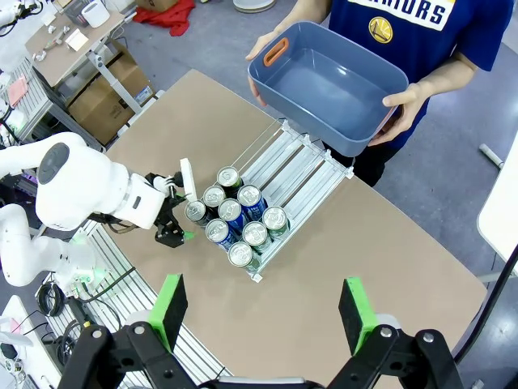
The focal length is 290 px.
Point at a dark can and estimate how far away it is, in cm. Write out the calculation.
Location: (251, 198)
Opposite edges: (244, 207), (261, 196)
Apparent size = √((261 - 244)² + (207 - 196)²) = 20 px
Real size ≈ 4.5 cm
Depth = focal length × real size / apparent size = 290 × 4.5 / 20 = 65.2 cm
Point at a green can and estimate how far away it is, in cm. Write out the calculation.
Location: (276, 220)
Opposite edges: (267, 227), (287, 217)
Apparent size = √((287 - 267)² + (227 - 217)²) = 22 px
Real size ≈ 4.5 cm
Depth = focal length × real size / apparent size = 290 × 4.5 / 22 = 59.3 cm
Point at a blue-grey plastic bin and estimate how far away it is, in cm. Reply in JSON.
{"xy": [313, 74], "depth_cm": 60.8}
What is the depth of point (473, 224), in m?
1.479
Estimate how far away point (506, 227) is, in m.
0.633
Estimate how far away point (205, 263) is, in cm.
74.4
